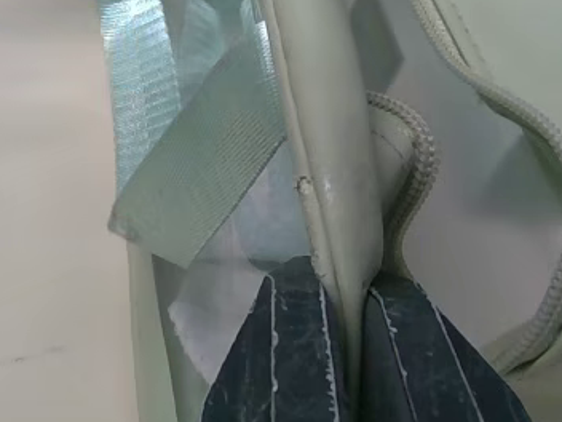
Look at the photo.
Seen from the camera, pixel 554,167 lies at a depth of 94 millimeters.
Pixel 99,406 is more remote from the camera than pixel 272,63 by 117 millimeters.
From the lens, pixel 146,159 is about 131 millimeters away.
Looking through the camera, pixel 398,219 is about 96 millimeters away.
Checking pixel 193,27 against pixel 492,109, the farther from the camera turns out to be pixel 193,27.
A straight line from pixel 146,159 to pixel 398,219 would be 59 millimeters long.
